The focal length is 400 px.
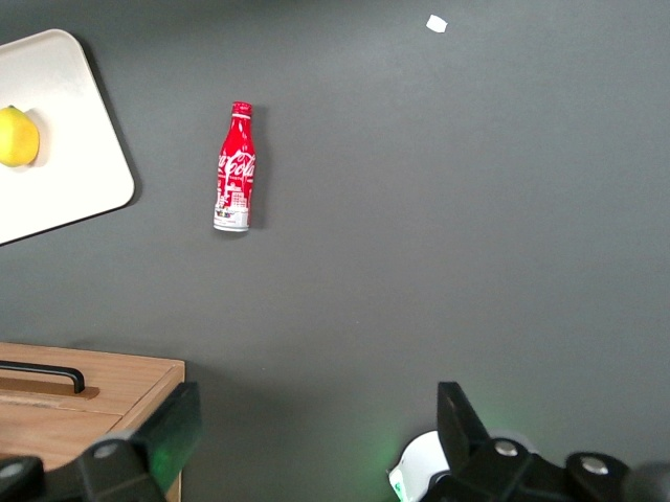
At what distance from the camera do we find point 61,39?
589mm

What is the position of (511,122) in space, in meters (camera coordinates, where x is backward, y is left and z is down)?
(-0.614, -0.263, -0.197)

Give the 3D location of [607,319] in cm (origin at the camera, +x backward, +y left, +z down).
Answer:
(-66.8, -44.8, 11.4)

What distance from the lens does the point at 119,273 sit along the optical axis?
65.1 centimetres

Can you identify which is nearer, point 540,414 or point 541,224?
point 541,224

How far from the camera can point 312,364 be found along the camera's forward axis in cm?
67.9

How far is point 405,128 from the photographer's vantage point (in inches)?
24.18

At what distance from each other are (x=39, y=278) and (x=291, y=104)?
19.58 inches

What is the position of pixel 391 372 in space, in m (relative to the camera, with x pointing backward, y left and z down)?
(-0.683, -0.087, 0.206)

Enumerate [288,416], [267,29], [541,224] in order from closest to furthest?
[267,29]
[541,224]
[288,416]

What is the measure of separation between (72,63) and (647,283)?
967mm

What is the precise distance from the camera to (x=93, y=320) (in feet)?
2.177

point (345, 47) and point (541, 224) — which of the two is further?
point (541, 224)

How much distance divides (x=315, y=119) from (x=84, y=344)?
0.533m

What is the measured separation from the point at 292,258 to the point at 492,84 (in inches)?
16.01

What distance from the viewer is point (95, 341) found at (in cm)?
67.0

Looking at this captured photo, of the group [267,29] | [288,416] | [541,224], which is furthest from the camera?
[288,416]

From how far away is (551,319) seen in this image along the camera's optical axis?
668mm

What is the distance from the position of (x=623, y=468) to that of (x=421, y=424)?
2.184 ft

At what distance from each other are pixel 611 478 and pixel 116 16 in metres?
0.746

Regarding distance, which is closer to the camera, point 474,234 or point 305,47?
point 305,47

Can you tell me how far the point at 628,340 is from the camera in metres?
0.675

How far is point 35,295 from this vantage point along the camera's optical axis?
2.151 feet
